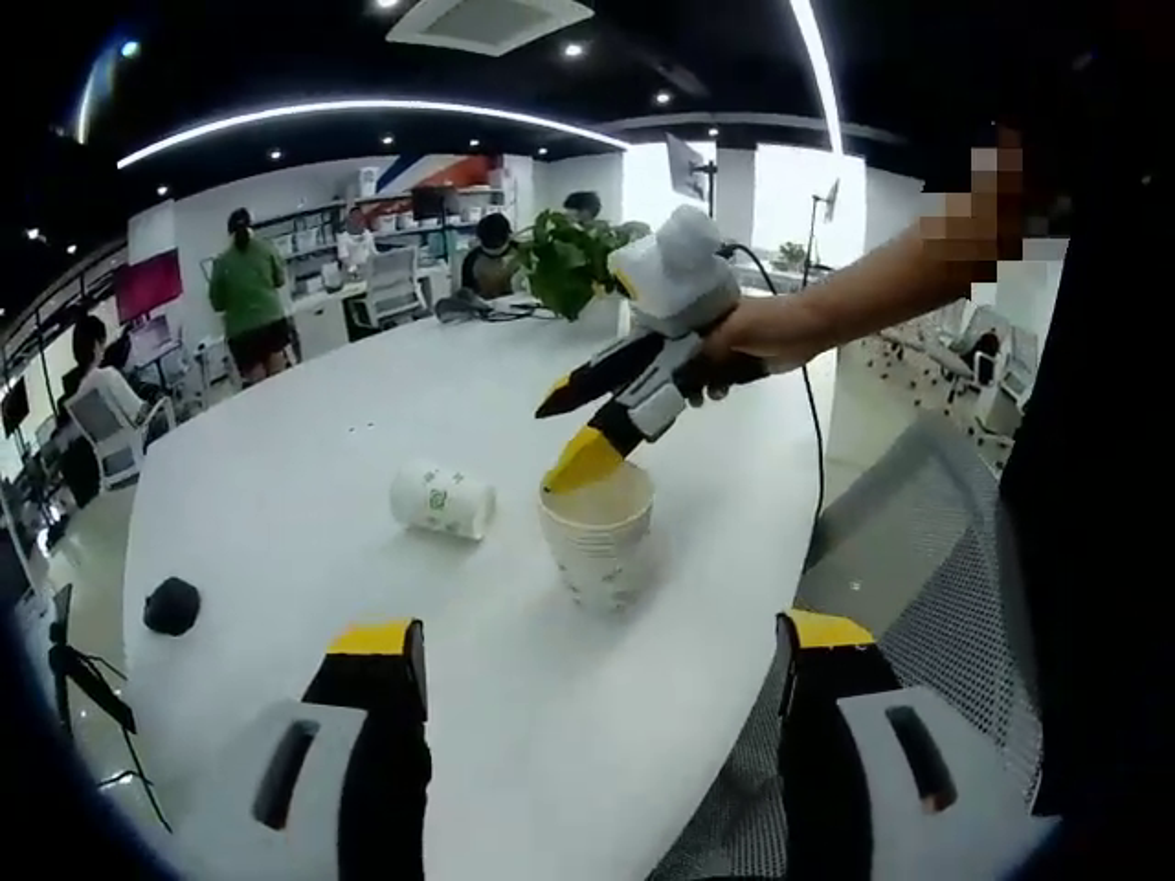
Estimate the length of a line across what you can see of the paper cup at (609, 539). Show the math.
Physical size ~ 6.7 cm
Edges: (552, 557), (649, 527)
Size in pixels = sqrt((649 - 552)**2 + (557 - 527)**2) = 102 px
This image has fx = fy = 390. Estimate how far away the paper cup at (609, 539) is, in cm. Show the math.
Distance from the camera = focal length * physical size / size in pixels = 390 * 6.7 / 102 = 25.6 cm
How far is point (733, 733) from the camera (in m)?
0.190
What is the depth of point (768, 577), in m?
0.307
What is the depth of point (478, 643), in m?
0.254
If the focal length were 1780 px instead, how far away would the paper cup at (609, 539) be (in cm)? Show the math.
Distance from the camera = focal length * physical size / size in pixels = 1780 * 6.7 / 102 = 116.9 cm
